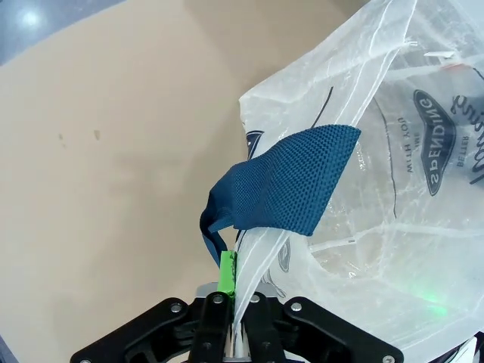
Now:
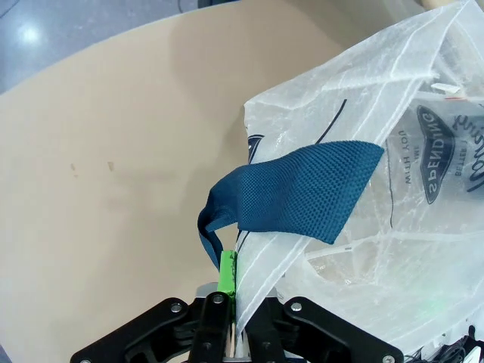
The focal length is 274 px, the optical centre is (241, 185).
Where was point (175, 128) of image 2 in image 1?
[161, 96]
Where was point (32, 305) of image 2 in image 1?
[20, 276]
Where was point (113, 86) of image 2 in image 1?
[101, 57]
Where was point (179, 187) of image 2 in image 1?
[163, 155]
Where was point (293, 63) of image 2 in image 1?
[282, 34]
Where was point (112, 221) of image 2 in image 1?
[96, 190]
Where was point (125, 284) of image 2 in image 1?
[108, 254]
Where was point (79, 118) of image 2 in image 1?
[67, 89]
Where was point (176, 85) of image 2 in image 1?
[163, 54]
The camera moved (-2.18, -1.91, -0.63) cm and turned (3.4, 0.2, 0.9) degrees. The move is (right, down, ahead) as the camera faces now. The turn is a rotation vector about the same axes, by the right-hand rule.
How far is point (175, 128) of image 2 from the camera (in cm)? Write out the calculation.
Match in image 1: (161, 96)
Lens distortion: too large to triangulate
Depth ≈ 35.4 cm
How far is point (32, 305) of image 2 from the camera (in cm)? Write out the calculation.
Match in image 1: (20, 276)
Lens distortion: too large to triangulate
Depth ≈ 31.2 cm
